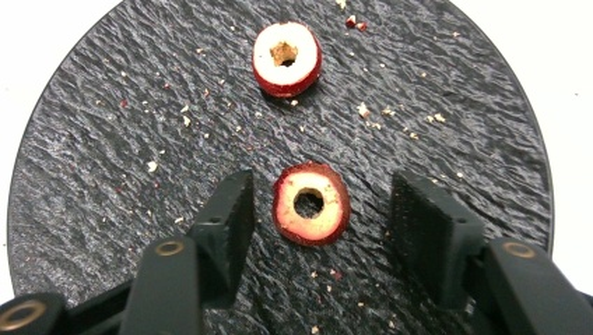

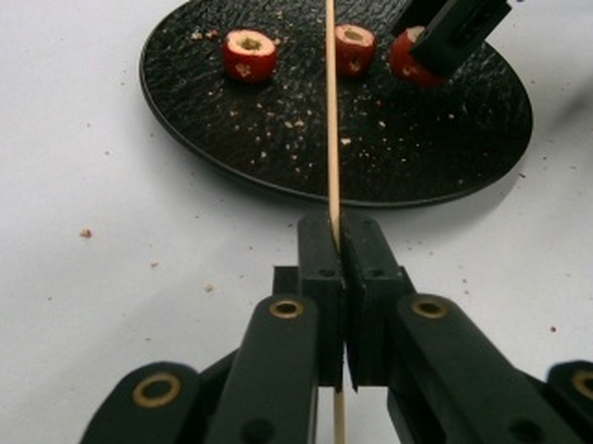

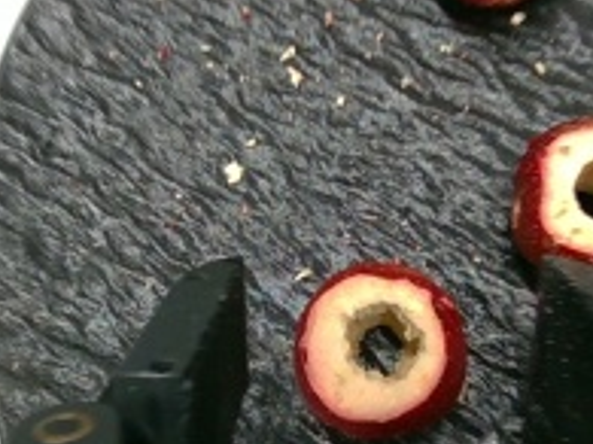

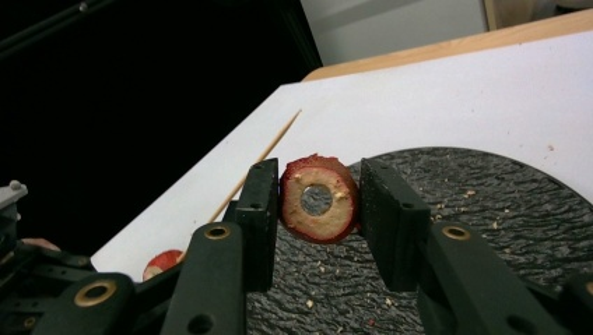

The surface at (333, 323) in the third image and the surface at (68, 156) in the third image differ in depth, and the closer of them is the surface at (333, 323) in the third image.
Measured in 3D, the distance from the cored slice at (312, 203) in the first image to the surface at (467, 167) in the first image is 2.4 inches.
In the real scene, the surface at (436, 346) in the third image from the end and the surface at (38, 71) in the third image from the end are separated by 10.0 inches, point to point.
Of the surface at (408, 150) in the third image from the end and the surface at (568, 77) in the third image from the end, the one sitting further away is the surface at (568, 77) in the third image from the end.
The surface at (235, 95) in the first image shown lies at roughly 5.4 inches from the camera.
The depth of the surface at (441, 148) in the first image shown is 4.7 inches.
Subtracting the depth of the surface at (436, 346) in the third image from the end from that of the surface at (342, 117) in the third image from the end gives 5.9 inches.
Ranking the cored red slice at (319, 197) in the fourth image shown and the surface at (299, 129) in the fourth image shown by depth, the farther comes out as the surface at (299, 129) in the fourth image shown.
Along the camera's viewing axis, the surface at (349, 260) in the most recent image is 8.1 inches out.
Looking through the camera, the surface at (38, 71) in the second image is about 8.8 inches away.
